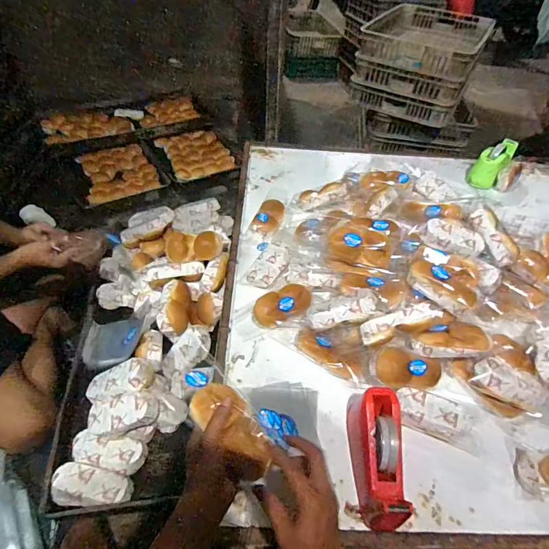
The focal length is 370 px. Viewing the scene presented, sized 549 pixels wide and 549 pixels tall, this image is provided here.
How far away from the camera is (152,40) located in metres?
2.10

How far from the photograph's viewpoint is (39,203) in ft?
5.25

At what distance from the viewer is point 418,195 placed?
1.10 m

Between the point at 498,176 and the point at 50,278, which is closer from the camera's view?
the point at 50,278

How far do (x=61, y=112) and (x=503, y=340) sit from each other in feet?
6.77

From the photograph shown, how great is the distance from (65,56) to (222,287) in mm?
1669

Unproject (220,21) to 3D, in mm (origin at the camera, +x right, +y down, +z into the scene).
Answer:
(-317, -1473, 2143)

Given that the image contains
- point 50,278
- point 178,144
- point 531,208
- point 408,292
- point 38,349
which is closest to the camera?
point 408,292

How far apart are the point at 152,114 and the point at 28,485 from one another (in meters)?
1.66

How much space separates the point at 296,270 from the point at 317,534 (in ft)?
1.94

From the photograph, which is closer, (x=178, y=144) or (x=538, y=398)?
(x=538, y=398)

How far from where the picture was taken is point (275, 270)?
896 mm

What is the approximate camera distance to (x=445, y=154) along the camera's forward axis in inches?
59.73

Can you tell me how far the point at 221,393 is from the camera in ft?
1.75

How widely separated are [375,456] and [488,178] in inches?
41.74

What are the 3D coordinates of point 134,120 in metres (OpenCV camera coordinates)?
(-0.695, -0.763, 1.824)

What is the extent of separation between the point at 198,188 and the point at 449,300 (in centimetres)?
117.8

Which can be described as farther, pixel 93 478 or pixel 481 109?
pixel 481 109

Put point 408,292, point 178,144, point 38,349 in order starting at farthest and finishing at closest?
point 178,144 > point 38,349 > point 408,292

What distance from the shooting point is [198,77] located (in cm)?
227.9

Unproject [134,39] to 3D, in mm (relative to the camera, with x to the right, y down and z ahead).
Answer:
(-786, -1315, 2061)

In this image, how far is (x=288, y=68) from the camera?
2.61 m

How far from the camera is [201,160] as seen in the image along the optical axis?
5.721ft
